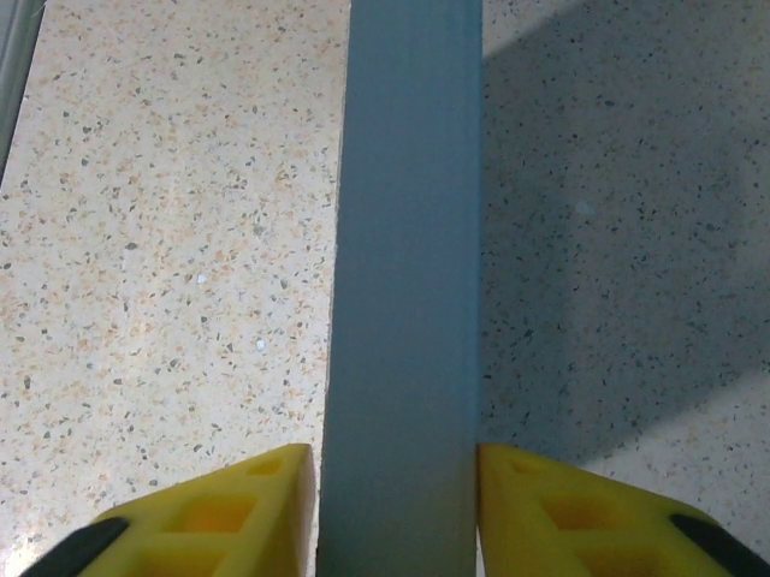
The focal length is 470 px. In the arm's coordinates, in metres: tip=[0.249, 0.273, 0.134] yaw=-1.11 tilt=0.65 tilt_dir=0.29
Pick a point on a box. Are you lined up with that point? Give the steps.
Box: pixel (409, 289)
Going straight down, the gripper lands at: (393, 468)
Gap right in the picture ≈ 0.002 m
Gap up in the picture ≈ 0.034 m
Picture right, in the arm's axes = (cos(yaw), sin(yaw)) = (cos(-1.11), sin(-1.11)) = (0.445, -0.896)
Picture up, in the arm's axes = (-sin(yaw), cos(yaw)) = (0.896, 0.445)
Move = gap right × picture right + gap up × picture up = 0.002 × (0.445, -0.896) + 0.034 × (0.896, 0.445) = (0.031, 0.013) m
Target = tip + move = (0.249, 0.273) + (0.031, 0.013) = (0.280, 0.286) m
Length of the move = √(0.031² + 0.013²) = 0.034 m
Lined up (within 0.02 m)? 0.034 ≥ 0.02, so no
